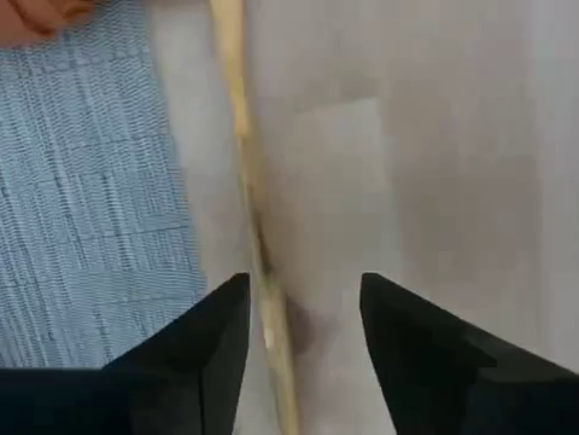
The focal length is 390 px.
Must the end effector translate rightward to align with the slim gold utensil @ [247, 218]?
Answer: nope
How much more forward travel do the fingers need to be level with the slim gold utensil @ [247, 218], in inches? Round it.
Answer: 1 in
